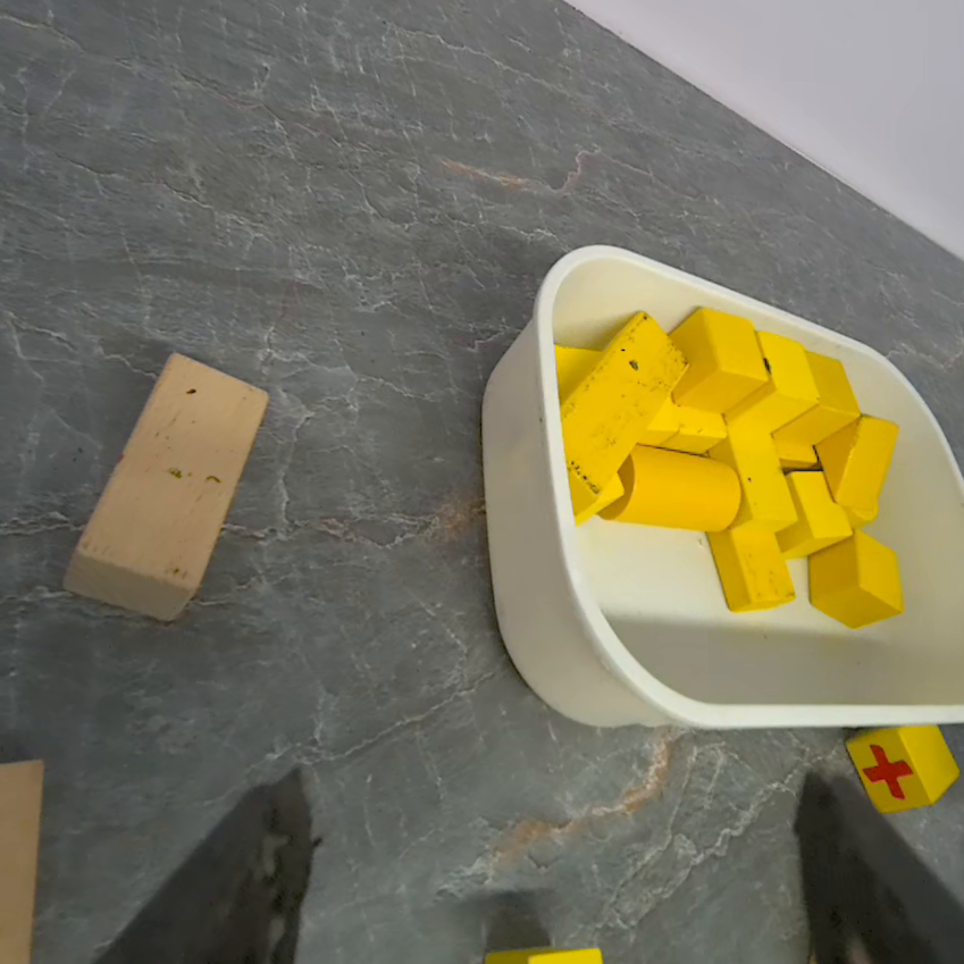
<question>Gust hitting the white tub at (635, 669) on its centre-facing side: would it move right or left in the photo?
[a] left
[b] right</question>
<answer>[b]</answer>
<question>Which side of the white tub at (635, 669) do I nudge, right or left, so it ends up closer to the middle of the image?
[a] left
[b] right</question>
<answer>[b]</answer>
